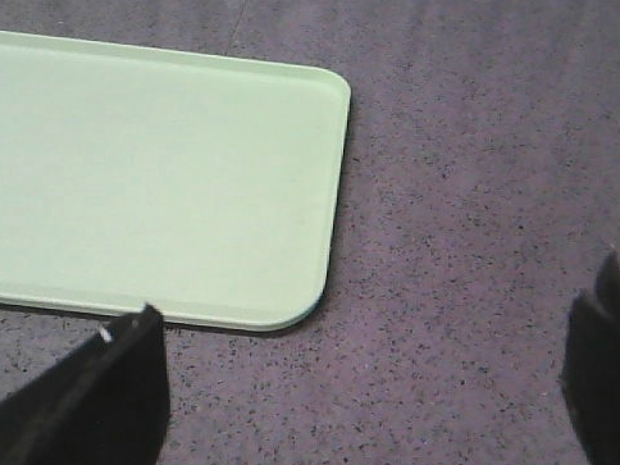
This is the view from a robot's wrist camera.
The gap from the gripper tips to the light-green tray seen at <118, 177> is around 34.3cm.
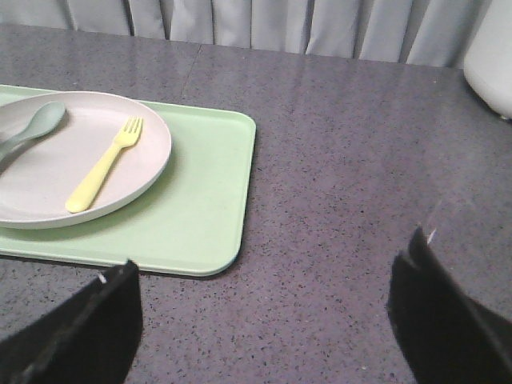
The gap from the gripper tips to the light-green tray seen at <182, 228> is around 27.0cm.
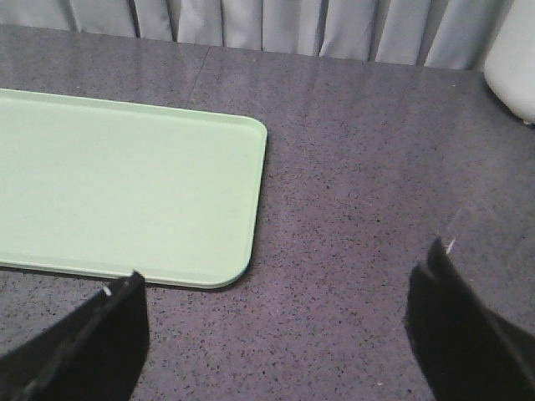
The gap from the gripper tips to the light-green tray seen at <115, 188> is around 34.2cm.
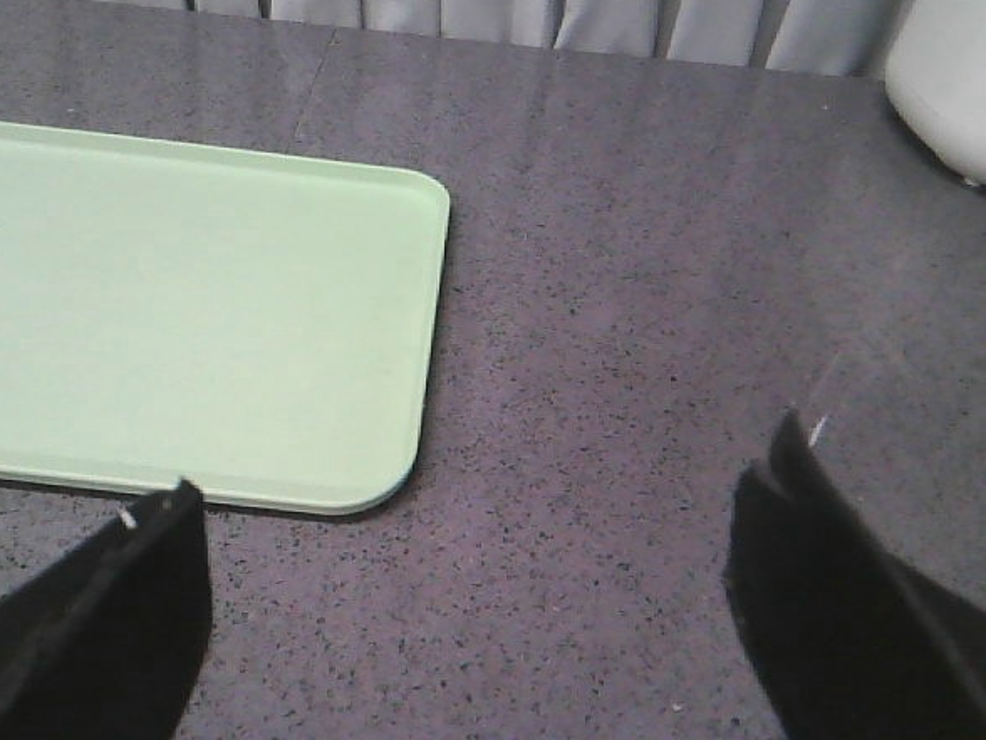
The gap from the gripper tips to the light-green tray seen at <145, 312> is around 34.3cm.
